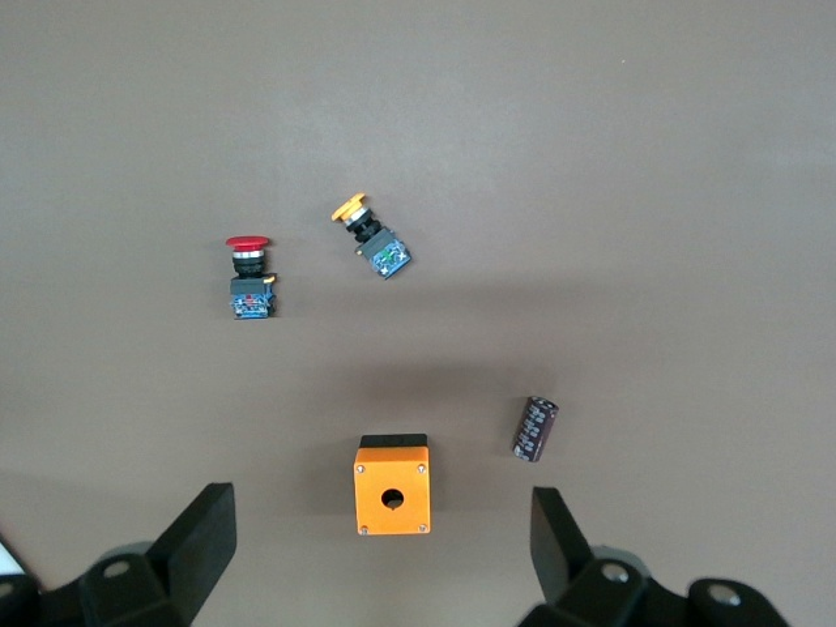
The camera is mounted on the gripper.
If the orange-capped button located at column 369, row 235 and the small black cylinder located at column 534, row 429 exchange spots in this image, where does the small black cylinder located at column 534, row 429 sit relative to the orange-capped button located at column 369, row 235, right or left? Left.
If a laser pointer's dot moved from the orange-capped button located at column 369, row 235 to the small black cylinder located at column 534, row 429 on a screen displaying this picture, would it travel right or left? Right.
